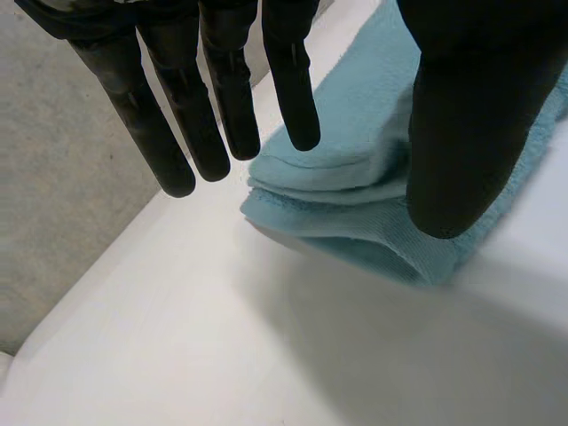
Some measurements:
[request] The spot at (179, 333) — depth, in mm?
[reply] about 336 millimetres
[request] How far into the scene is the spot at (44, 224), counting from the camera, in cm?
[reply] about 57.6 centimetres
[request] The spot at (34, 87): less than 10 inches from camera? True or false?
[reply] false
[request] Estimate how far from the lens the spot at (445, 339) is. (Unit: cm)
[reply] about 21.0 centimetres
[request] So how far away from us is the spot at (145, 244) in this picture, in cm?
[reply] about 52.0 centimetres
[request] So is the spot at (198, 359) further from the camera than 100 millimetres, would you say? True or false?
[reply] true
